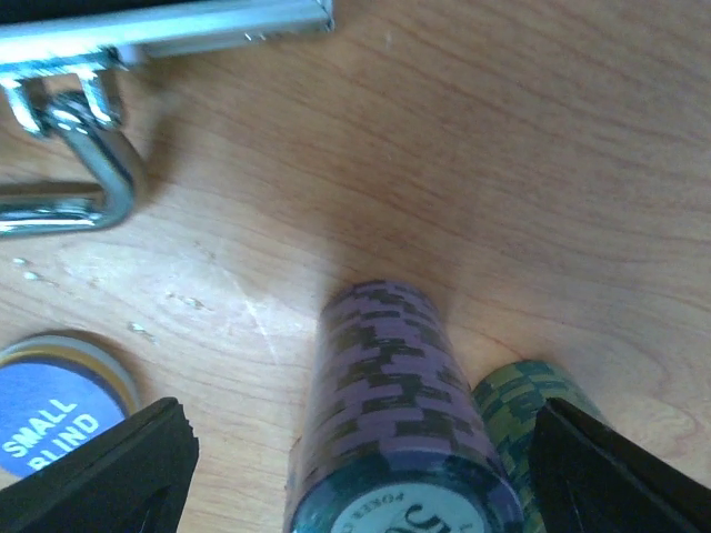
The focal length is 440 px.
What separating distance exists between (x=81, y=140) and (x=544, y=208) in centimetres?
11.7

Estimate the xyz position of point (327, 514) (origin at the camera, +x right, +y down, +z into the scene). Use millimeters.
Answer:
(-5, 40, 69)

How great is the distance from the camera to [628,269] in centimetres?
13.2

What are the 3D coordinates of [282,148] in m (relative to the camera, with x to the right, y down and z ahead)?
(-0.020, -0.031, 0.116)

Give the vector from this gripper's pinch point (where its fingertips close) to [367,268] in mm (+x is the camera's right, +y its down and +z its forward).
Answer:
(2, -33, 33)

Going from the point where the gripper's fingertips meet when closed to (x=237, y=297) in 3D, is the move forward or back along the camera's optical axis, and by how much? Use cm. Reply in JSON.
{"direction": "forward", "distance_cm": 3.5}

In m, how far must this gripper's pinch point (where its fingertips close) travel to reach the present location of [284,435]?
0.07

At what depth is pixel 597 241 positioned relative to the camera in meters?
0.13

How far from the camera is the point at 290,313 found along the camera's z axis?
0.437 feet

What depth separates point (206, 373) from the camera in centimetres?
14.0

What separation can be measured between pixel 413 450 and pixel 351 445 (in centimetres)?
1.1

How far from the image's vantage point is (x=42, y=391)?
0.415ft

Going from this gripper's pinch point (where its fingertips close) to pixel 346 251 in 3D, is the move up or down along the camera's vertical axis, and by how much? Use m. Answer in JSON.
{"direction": "up", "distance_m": 0.038}

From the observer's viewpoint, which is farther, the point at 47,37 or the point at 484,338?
the point at 484,338

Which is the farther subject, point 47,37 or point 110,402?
point 110,402

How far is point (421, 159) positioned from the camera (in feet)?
0.39

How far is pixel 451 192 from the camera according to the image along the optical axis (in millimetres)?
122

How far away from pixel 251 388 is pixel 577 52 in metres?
0.14

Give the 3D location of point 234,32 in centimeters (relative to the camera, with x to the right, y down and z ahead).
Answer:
(-2.2, -4.3, 8.0)

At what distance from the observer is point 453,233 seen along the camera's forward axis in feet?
0.41

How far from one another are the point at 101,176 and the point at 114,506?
69mm

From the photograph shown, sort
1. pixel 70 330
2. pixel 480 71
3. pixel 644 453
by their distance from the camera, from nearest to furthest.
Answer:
pixel 644 453 < pixel 480 71 < pixel 70 330

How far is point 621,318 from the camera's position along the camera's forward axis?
0.451 ft

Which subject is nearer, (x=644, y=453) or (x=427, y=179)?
(x=644, y=453)

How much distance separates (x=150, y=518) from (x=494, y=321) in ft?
0.34

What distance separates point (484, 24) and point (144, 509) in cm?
12.9

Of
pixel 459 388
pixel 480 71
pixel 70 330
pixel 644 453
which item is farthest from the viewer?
pixel 70 330
